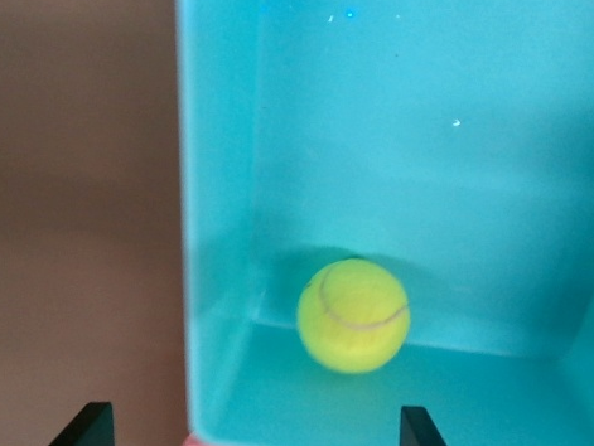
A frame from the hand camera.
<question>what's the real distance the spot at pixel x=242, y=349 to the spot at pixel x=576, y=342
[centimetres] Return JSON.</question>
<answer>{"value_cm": 20.8}</answer>
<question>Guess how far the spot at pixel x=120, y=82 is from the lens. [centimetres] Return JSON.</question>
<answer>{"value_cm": 26.8}</answer>
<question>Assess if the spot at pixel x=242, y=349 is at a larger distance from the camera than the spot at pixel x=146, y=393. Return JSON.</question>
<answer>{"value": false}</answer>
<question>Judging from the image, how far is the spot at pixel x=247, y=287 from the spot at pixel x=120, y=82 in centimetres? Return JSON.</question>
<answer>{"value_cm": 14.3}</answer>
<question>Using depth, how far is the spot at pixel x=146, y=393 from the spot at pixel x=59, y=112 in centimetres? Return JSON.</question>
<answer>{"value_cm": 20.8}</answer>
